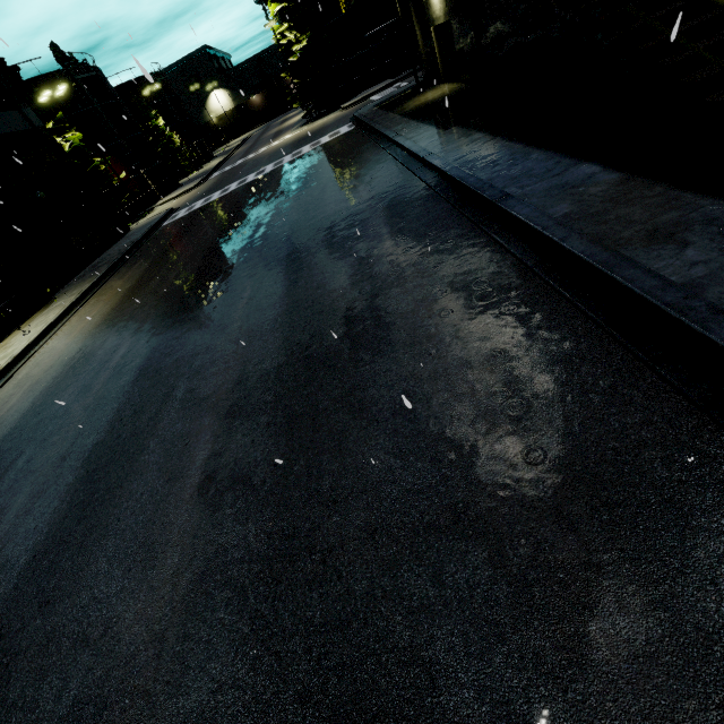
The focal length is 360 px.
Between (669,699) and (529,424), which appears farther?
(529,424)

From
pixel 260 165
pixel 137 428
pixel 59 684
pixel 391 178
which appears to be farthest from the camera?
pixel 260 165

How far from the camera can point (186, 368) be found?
7.37 meters

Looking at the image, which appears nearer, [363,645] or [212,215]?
[363,645]

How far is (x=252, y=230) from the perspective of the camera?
13633 mm

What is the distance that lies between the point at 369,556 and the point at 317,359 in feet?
10.5

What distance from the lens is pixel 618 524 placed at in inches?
105

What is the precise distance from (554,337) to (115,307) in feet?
48.2

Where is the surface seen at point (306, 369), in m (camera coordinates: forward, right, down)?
(5.66, -0.88, 0.12)

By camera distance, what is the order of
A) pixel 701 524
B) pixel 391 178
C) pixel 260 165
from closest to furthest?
pixel 701 524 → pixel 391 178 → pixel 260 165

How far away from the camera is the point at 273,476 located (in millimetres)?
4316

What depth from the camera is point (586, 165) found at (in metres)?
6.30

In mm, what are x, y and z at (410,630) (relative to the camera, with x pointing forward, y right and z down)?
(2689, 357, 1996)

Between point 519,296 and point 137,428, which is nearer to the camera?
point 519,296

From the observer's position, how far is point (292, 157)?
77.8 feet

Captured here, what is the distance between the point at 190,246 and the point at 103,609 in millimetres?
15215

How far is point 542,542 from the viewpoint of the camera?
2.76 meters

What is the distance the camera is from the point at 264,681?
2822 millimetres

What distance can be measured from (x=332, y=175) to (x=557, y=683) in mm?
16266

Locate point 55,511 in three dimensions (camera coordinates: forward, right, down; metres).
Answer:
(5.54, -4.68, 2.29)

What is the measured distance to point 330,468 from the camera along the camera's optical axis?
13.3 ft

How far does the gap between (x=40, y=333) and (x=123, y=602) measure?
14.6m

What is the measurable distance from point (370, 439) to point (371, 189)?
31.4ft
